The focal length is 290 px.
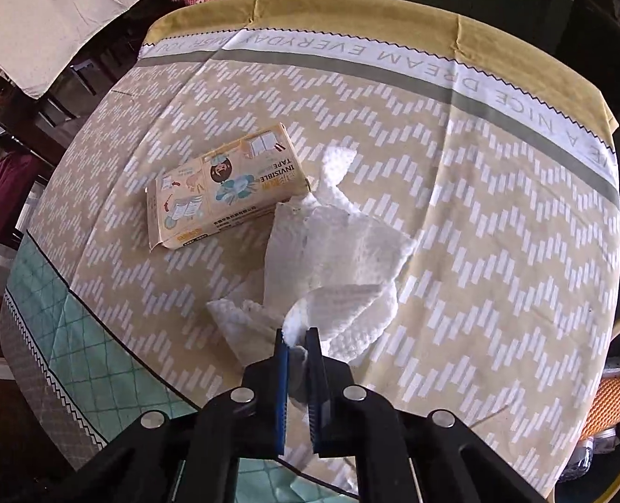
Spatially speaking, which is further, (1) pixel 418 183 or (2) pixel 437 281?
(1) pixel 418 183

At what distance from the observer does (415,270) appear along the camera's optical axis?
0.503ft

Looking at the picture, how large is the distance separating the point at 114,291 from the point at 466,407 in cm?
24.8

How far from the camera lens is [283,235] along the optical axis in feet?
0.464

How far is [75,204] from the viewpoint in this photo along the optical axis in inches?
8.68

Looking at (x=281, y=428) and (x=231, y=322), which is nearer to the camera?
(x=281, y=428)

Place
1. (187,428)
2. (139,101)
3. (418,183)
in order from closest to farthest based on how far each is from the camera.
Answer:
(187,428) < (418,183) < (139,101)

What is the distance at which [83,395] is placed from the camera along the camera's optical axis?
0.508 feet

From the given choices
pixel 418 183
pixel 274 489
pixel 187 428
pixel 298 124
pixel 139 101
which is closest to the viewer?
pixel 187 428

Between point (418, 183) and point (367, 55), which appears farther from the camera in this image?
point (367, 55)

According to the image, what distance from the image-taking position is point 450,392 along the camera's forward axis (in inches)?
5.06

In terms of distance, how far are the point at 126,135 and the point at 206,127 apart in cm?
10.6

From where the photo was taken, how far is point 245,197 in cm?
16.8

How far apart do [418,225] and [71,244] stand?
0.964 ft

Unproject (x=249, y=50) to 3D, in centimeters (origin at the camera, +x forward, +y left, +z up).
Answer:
(24.7, 6.1, 21.8)

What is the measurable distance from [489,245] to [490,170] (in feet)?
0.189

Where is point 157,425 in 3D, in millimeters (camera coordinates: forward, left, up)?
(58, 40, -45)

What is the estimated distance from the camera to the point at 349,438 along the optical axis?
63 millimetres

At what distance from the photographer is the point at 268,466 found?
0.128 metres

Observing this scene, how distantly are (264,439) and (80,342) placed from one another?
0.682 feet

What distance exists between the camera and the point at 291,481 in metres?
0.123

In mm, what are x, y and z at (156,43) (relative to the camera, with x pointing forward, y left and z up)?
(315, 233, 336)

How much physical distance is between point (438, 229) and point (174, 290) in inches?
6.67
